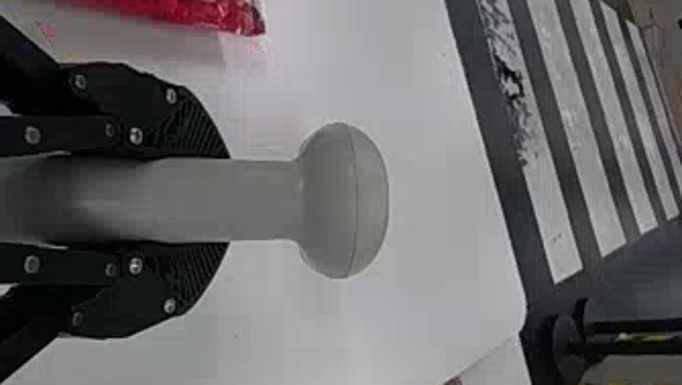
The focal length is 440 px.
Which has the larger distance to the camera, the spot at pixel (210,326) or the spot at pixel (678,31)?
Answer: the spot at pixel (678,31)
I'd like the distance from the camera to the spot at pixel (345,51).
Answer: 39.1 centimetres
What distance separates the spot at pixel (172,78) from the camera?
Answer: 27.9 centimetres
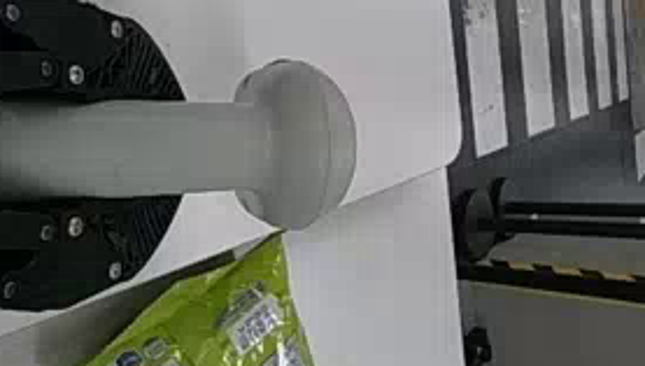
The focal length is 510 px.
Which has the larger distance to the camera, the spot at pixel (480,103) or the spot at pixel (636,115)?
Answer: the spot at pixel (636,115)
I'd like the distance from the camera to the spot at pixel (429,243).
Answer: 58.3 centimetres
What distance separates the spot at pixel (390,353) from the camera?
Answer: 51.9 centimetres
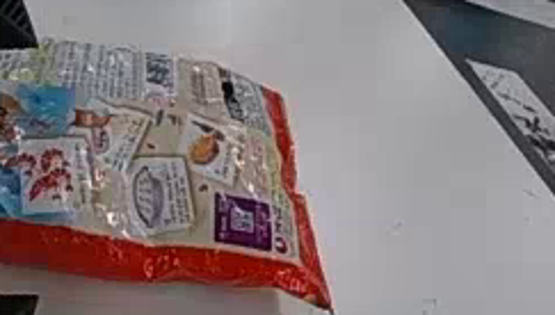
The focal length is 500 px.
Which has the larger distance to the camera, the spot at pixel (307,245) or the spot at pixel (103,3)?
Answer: the spot at pixel (103,3)
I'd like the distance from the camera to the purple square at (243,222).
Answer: 23.8 centimetres
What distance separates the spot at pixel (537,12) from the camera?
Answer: 416.8 centimetres
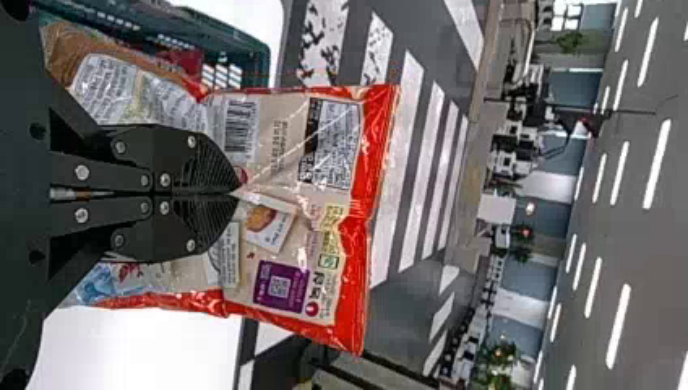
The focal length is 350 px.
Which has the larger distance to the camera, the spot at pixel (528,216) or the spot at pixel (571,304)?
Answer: the spot at pixel (528,216)
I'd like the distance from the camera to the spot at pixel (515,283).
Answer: 1314.2 centimetres
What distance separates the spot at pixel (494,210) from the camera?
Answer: 823.9 centimetres
